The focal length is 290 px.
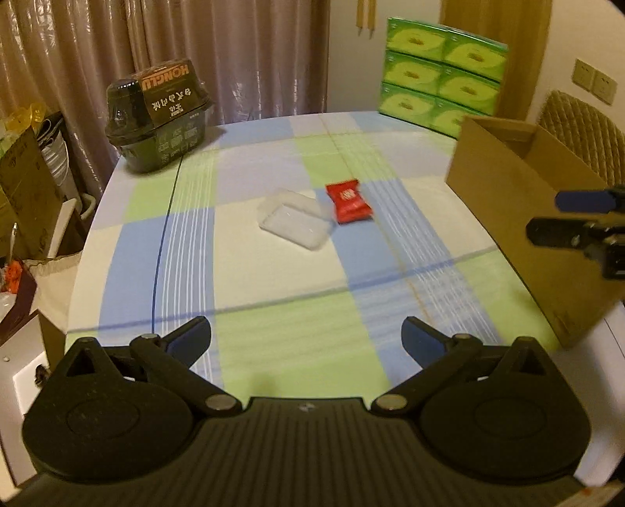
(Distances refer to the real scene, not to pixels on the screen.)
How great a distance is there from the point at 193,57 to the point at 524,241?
1.41 metres

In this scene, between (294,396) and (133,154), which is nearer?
(294,396)

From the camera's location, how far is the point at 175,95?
0.40 metres

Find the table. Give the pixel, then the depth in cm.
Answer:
(274,312), 29.1 cm

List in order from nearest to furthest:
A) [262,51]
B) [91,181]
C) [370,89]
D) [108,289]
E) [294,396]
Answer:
[294,396]
[108,289]
[370,89]
[262,51]
[91,181]

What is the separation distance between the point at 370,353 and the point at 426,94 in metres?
0.56

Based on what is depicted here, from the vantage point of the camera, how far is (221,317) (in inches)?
11.20

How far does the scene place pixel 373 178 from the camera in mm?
449

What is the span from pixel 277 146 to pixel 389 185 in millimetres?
217

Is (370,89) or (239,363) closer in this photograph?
(239,363)

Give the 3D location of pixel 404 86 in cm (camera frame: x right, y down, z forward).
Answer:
(22.0, -36.6, 55.9)

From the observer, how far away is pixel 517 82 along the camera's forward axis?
658 millimetres

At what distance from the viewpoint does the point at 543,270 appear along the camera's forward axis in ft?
0.89

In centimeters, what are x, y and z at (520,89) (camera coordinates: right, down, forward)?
(72.9, -54.3, 67.8)

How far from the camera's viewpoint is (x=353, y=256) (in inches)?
13.46

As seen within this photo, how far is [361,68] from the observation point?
3.113 feet

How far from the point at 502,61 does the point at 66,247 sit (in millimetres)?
1481

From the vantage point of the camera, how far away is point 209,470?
39 millimetres

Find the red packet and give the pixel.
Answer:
[350,200]
